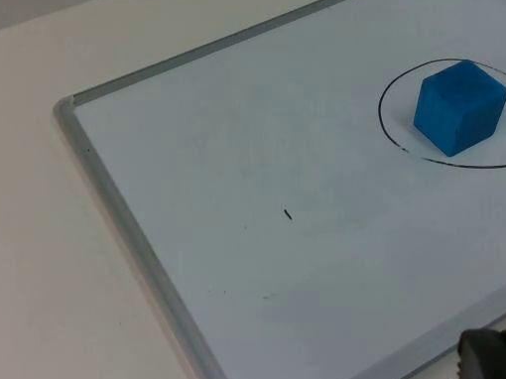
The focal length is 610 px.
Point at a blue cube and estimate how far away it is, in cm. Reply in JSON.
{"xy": [461, 100], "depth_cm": 48.2}
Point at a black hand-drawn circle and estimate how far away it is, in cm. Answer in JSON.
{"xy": [440, 61], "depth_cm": 59.8}
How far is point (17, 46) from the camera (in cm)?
66.0
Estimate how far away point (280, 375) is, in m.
0.399
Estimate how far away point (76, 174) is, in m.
0.530
